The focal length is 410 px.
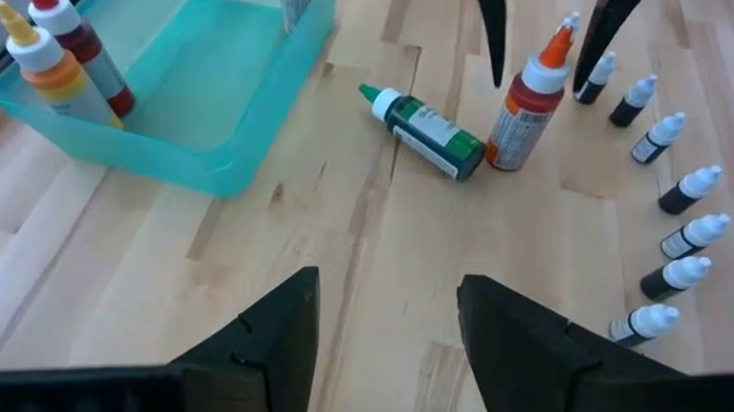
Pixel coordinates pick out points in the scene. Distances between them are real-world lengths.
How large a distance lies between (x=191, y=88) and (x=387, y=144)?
19.0 cm

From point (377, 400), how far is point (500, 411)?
6.98 inches

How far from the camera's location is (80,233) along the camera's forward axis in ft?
0.965

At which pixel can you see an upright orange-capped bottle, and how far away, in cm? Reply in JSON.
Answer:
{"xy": [529, 97], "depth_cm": 27.1}

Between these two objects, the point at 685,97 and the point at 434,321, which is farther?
the point at 685,97

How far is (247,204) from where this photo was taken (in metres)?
0.311

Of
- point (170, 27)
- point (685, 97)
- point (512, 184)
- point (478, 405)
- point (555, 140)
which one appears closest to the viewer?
point (478, 405)

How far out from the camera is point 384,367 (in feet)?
0.829

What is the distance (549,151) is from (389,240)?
160 mm

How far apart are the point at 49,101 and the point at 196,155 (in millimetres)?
124

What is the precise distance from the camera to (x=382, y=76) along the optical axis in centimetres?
38.7

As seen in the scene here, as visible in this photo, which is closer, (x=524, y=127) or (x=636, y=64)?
(x=524, y=127)

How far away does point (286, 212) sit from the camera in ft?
1.013

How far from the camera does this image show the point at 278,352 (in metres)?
0.064

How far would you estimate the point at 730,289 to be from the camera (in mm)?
287

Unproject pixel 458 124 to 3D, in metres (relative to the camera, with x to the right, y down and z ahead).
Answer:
(0.079, -0.071, 0.359)

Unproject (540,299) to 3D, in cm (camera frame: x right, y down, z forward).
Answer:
(11.8, 6.4, 27.9)

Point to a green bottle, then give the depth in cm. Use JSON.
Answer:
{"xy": [426, 117], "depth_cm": 31.7}

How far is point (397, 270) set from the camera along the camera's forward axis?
11.28 inches
